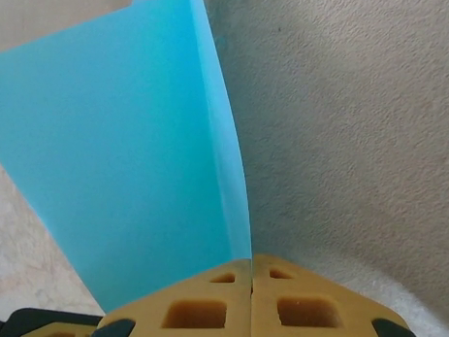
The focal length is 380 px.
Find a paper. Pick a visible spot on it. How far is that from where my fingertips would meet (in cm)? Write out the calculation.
Where the fingertips would meet: pixel (254, 274), depth ≈ 9.4 cm
Paper: pixel (104, 115), depth ≈ 11.0 cm
Ahead = object depth − fingertip depth = 11.0 − 9.4 = 1.6 cm
Right of the fingertips ≈ -4.3 cm
Down from the fingertips ≈ -4.0 cm
Total distance = √(ahead² + right² + down²) = √(1.6² + (-4.3)² + (-4.0)²) = 6.1 cm
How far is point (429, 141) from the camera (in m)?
0.084
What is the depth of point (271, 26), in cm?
10.8
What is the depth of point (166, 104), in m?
0.116
